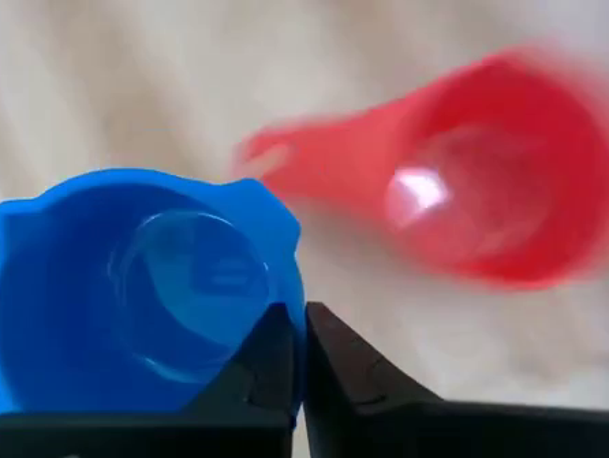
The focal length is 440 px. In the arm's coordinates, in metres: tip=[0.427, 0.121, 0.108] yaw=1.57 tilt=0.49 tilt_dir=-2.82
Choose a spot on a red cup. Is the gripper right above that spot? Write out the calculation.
Red cup: at (482, 166)
Where the gripper would land: (304, 310)
Error right in the image ≈ 0.084 m
Error up in the image ≈ 0.067 m
Image right, in the arm's axes = (cos(yaw), sin(yaw)) = (cos(1.57), sin(1.57)) = (0.001, 1.000)
Image up, in the arm's axes = (-sin(yaw), cos(yaw)) = (-1.000, 0.001)
Move = error right × image right + error up × image up = 0.084 × (0.001, 1.000) + 0.067 × (-1.000, 0.001) = (-0.067, 0.084) m
Target = tip + move = (0.427, 0.121) + (-0.067, 0.084) = (0.360, 0.205) m
Length of the move = √((-0.067)² + 0.084²) = 0.107 m
Lined up (within 0.02 m)? 0.107 ≥ 0.02, so no
